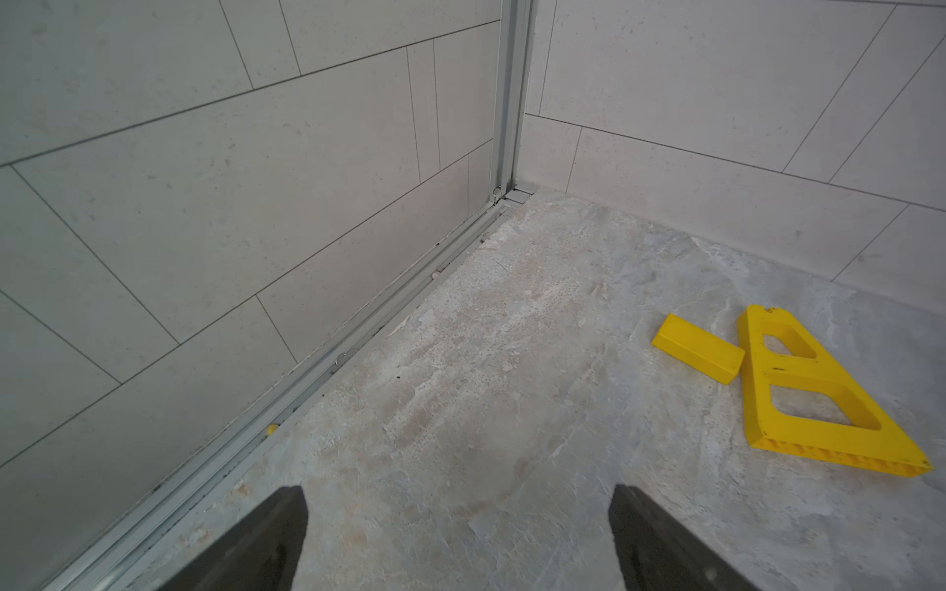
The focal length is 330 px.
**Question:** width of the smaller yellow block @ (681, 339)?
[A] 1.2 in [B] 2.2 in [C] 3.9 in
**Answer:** A

